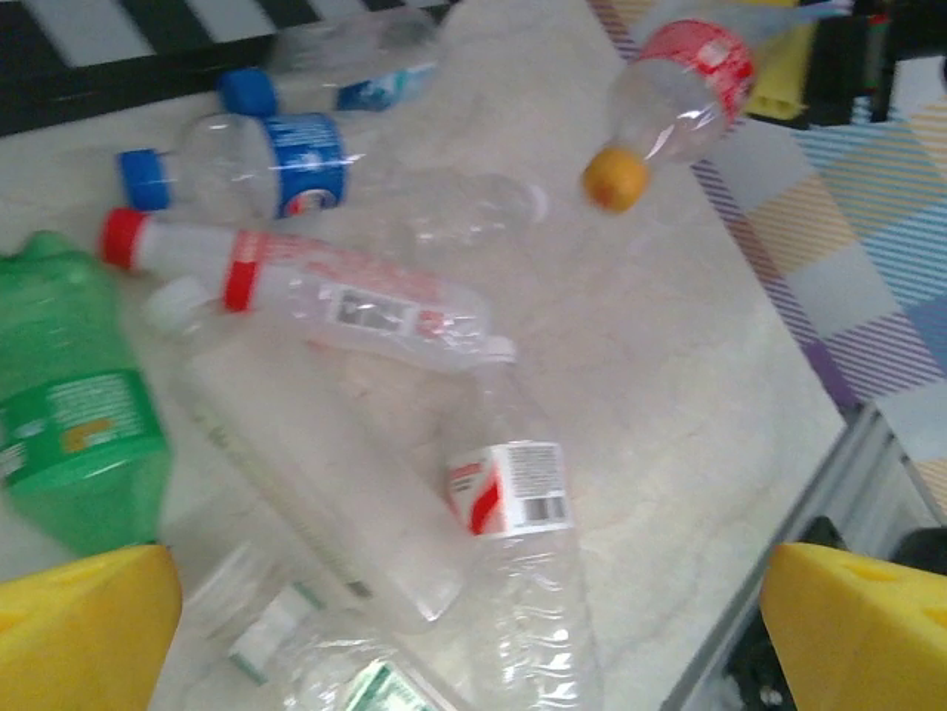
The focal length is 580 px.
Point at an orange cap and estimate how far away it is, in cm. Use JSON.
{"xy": [613, 178], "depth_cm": 27.4}
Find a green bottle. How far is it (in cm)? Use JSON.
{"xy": [67, 430], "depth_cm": 21.7}
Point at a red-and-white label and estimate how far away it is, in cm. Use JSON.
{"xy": [509, 504], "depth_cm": 30.8}
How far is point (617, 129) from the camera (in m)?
0.281
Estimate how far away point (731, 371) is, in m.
0.553
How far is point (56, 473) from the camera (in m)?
0.215
